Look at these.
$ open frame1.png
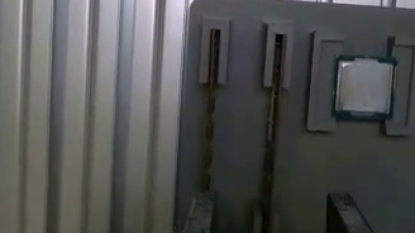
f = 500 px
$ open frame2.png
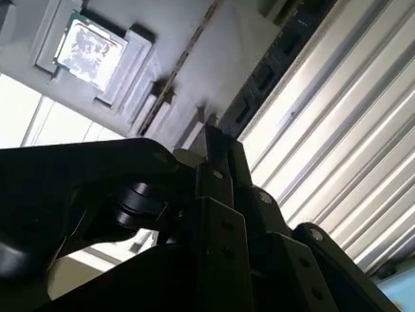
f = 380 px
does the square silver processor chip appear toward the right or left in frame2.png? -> Left.
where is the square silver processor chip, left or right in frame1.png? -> Right.
